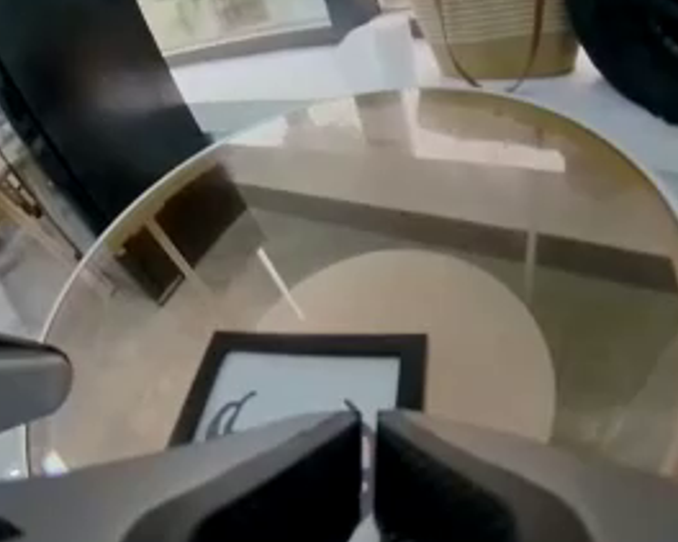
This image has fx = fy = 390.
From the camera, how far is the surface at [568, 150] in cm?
34.5 cm.
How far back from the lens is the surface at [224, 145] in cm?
50.8 cm.
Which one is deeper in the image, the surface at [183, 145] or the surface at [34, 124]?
The surface at [183, 145].
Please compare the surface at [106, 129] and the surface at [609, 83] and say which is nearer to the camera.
The surface at [609, 83].
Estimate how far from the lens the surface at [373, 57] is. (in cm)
62.6 cm.
